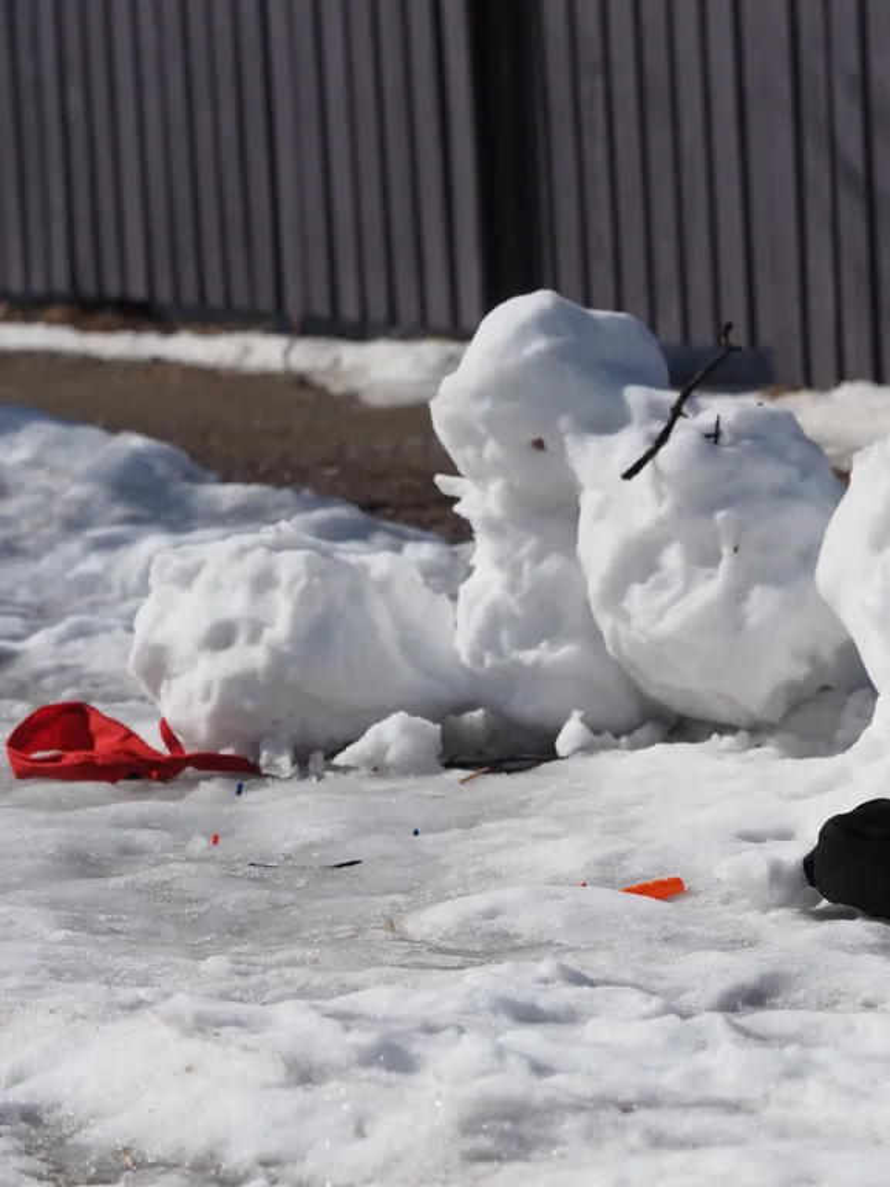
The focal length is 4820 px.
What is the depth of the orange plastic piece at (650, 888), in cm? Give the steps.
Edges: (622, 892), (685, 883)
Actual size ≈ 10.9 cm
Size in pixels = sqrt((685 - 622)^2 + (892 - 883)^2) = 64 px
Distance = focal length * actual size / size in pixels = 4820 * 10.9 / 64 = 820.9 cm
